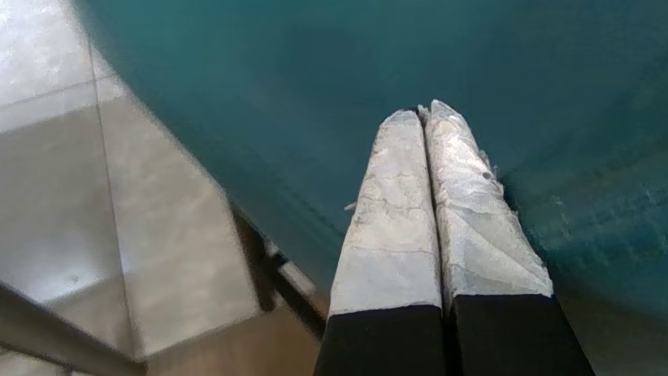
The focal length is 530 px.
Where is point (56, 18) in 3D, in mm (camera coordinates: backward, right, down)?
(-1144, -586, -361)

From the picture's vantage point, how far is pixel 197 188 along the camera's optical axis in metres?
0.906

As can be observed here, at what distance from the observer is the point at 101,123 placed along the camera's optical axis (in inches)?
38.97

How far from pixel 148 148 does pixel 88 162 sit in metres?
0.100

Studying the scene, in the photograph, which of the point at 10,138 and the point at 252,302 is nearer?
the point at 252,302

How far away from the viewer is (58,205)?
0.905 metres

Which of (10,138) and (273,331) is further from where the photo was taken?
(10,138)

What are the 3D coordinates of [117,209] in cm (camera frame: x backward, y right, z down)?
(-89.5, -35.1, 3.4)

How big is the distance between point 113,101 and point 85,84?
80 mm

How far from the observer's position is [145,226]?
875 mm

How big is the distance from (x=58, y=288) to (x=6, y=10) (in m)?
0.696

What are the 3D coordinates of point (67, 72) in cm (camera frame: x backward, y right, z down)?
(-106.0, -51.9, -22.7)

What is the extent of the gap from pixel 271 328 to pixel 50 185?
0.461m

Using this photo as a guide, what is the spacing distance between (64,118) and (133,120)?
128mm

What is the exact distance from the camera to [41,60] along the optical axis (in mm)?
1082

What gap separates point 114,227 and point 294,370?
0.374 meters

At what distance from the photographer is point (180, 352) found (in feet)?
2.525

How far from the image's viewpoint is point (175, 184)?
2.991 ft

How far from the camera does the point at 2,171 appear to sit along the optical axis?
3.103 feet

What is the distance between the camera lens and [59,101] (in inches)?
40.29
